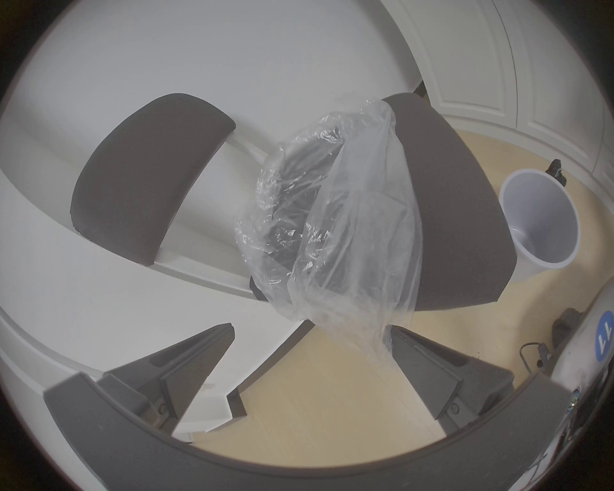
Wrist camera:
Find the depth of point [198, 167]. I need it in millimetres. Roughly 265 millimetres from the viewpoint.
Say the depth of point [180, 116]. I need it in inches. Its depth is about 9.2 inches.
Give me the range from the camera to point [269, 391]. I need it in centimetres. That's 65.8 centimetres.
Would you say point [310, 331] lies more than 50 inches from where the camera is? Nope.
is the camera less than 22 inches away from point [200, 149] Yep.
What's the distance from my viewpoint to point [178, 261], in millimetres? Estimated at 232 millimetres.
